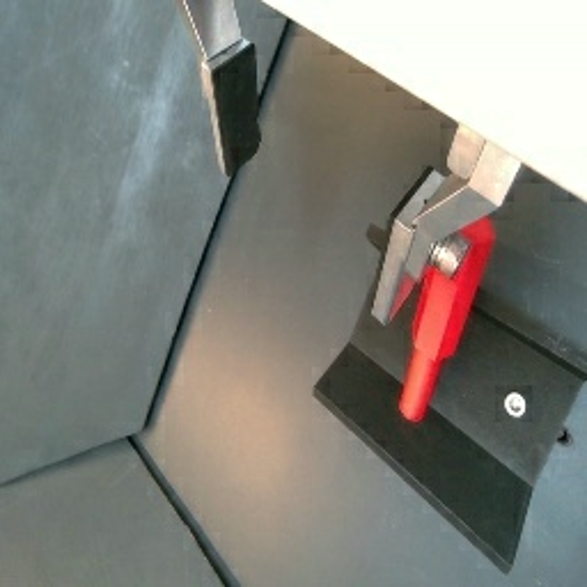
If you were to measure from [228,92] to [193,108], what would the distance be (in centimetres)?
17.5

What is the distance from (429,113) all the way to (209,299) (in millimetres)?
208

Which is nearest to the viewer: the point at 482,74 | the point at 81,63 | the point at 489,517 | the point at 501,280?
the point at 482,74

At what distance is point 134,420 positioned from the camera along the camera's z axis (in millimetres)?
334

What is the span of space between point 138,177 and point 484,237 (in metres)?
0.265

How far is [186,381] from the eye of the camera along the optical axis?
1.072 ft

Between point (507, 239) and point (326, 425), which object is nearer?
point (507, 239)

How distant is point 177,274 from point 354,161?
0.552ft

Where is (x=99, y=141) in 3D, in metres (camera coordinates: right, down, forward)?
(-0.154, -0.094, 0.293)

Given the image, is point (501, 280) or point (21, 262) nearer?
point (501, 280)

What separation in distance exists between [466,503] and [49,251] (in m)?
0.335

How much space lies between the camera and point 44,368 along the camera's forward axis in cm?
31.5

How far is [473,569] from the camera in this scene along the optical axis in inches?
8.15

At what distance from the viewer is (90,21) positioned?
0.908 feet

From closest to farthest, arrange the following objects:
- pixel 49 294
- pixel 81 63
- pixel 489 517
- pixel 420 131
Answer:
1. pixel 489 517
2. pixel 420 131
3. pixel 81 63
4. pixel 49 294

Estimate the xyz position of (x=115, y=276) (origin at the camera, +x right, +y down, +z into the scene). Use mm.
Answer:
(-150, -11, 312)

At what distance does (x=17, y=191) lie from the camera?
0.290m

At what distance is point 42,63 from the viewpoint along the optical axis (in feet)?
0.911

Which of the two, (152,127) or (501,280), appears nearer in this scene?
(501,280)

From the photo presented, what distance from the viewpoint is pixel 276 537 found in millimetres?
270

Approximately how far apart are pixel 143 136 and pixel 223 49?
188mm

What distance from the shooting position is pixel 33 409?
318 mm

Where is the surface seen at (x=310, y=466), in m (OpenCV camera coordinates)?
(0.017, 0.095, 0.261)
